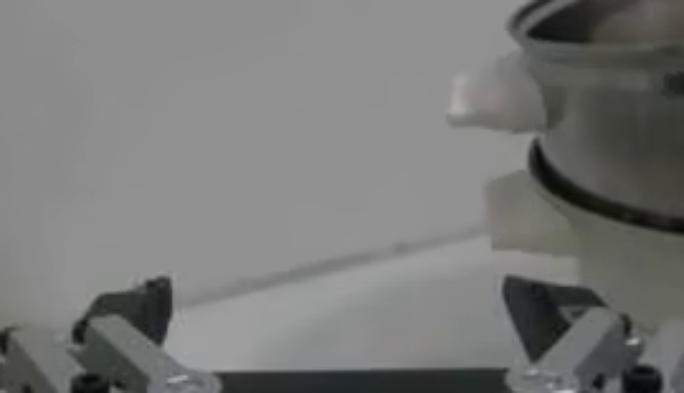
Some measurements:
- Does the spot at pixel (366,361) or the spot at pixel (138,26) sit farther from the camera? Reply in plain English.
- Measured from the camera, the farther of the spot at pixel (366,361) and the spot at pixel (138,26) is the spot at pixel (138,26).
- Which is nearer in depth, the spot at pixel (24,133) or the spot at pixel (604,125)? Reply in plain English.
- Comparing how far the spot at pixel (24,133) and the spot at pixel (604,125) are from the camera, the nearer is the spot at pixel (604,125).
- Find the distance between the spot at pixel (366,361) and the spot at pixel (153,8). Measure in cm. Reply in plain English.
- The segment joining the spot at pixel (366,361) and the spot at pixel (153,8) has a length of 33.3 centimeters.
- i need the depth for the spot at pixel (153,8)
Measure in cm. Reply in plain English.
- The camera sees the spot at pixel (153,8) at a depth of 68.2 centimeters.
- Does the spot at pixel (277,335) fall at a range of less than 30 centimeters from the camera? Reply YES or NO.
- NO
